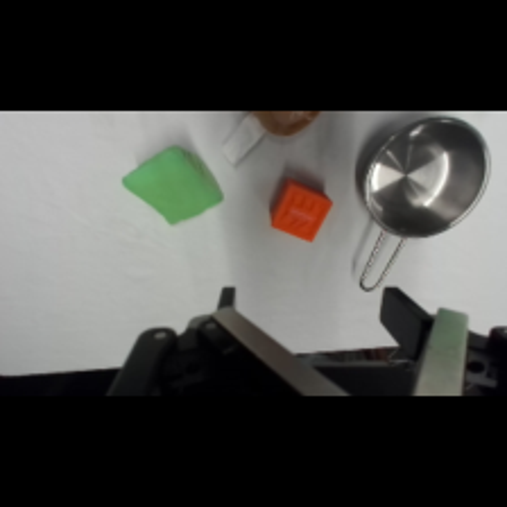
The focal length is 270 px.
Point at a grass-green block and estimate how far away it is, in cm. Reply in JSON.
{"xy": [173, 184], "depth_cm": 32.2}
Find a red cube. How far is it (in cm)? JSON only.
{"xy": [299, 209], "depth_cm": 32.6}
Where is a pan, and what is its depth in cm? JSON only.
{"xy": [424, 173], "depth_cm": 35.0}
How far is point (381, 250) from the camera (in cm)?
39.7
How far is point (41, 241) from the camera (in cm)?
41.2
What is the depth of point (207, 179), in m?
0.34
